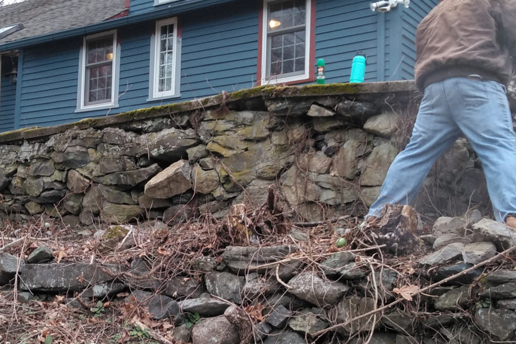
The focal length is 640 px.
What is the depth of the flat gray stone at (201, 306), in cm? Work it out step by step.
Endpoints: (179, 301), (224, 310)
Physical size ≈ 30.3 cm
Size in the image = √((224 - 179)² + (310 - 301)²) = 46 px
Depth = focal length × physical size / size in the image = 640 × 30.3 / 46 = 421.6 cm
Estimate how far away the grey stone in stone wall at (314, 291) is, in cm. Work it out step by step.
Endpoints: (289, 280), (341, 297)
Physical size ≈ 33.7 cm
Size in the image = √((341 - 289)² + (297 - 280)²) = 55 px
Depth = focal length × physical size / size in the image = 640 × 33.7 / 55 = 392.1 cm
